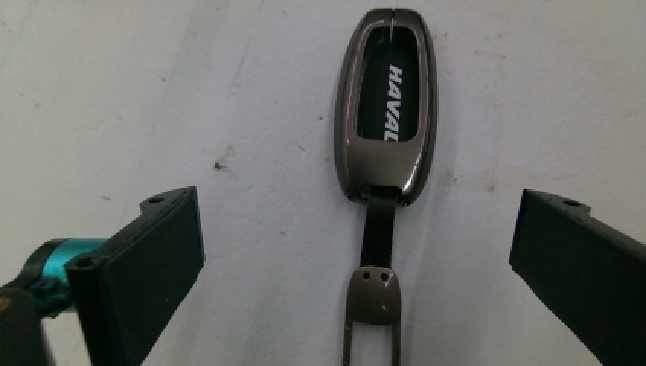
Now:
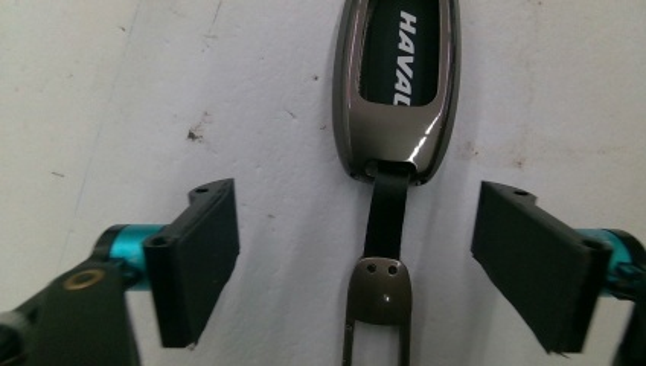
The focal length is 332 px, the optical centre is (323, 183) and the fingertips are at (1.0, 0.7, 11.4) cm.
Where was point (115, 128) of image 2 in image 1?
[154, 160]
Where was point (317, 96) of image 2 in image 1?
[322, 133]
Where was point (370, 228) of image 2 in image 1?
[365, 242]
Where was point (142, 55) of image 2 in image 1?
[178, 100]
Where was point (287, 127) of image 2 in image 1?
[296, 158]
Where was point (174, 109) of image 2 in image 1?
[203, 144]
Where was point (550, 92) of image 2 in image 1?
[515, 129]
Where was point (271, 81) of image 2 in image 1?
[284, 121]
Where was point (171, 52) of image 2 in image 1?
[202, 98]
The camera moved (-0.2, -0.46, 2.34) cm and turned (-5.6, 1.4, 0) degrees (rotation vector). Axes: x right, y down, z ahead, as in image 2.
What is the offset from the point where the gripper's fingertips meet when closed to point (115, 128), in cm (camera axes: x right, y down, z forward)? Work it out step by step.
In image 1: (154, 160)
Lens distortion: small
Without the rotation = (154, 160) rotated by (5.6, -1.4, 0) degrees = (142, 127)
Disparity in x = 142 - 115 = 27 px
Pixels from centre = 142 - 323 = -181 px
Depth = (focal length · move right - pixels from centre · move ahead) / disparity = (332 · (-0.2) - (-181) · 2.34) / 27 = (-66.4 - (-423.54)) / 27 = 357.14 / 27 = 13.2 cm
Right of the camera = (x - centre x) · depth / focal length = (115 - 323) · 13.2 / 332 = -8.3 cm
Down from the camera = (y - centre y) · depth / focal length = (128 - 183) · 13.2 / 332 = -2.2 cm
Offset = (right, down, depth) - fingertips = (-8.3, -2.2, 13.2) - (1.0, 0.7, 11.4) = (-9.3, -2.9, 1.8) cm
Would the fingertips close on that exact spot? no
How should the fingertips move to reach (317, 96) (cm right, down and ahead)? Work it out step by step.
In image 1: (322, 133)
Lens distortion: small
Without the rotation = (322, 133) rotated by (5.6, -1.4, 0) degrees = (314, 99)
Disparity in x = 314 - 317 = -3 px, too small to triangulate
Depth ≈ 12.6 cm
Right of the camera = (x - centre x) · depth / focal length = (317 - 323) · 12.6 / 332 = -0.2 cm
Down from the camera = (y - centre y) · depth / focal length = (96 - 183) · 12.6 / 332 = -3.3 cm
Offset = (right, down, depth) - fingertips = (-0.2, -3.3, 12.6) - (1.0, 0.7, 11.4) = (-1.2, -4.0, 1.2) cm
Would the fingertips close on that exact spot? no
